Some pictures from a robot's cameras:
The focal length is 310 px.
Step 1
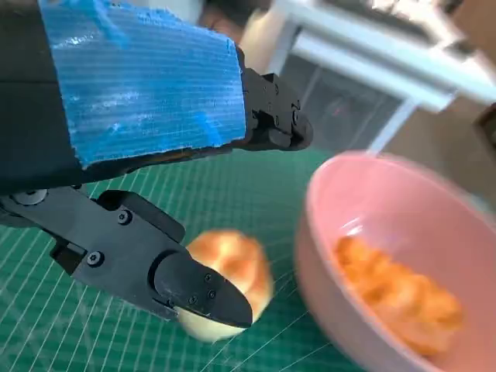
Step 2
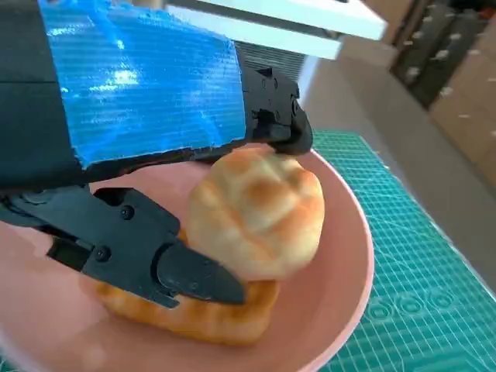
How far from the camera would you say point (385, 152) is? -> 186.9 centimeters
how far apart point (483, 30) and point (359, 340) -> 263.0 centimeters
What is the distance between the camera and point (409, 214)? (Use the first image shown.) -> 29.5 centimeters
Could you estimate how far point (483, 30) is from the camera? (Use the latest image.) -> 203.1 centimeters
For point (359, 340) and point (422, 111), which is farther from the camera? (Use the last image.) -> point (422, 111)
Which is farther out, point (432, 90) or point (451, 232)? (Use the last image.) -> point (432, 90)
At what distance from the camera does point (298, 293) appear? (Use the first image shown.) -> 26.7 centimeters
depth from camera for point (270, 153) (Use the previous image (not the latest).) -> 39.5 centimeters
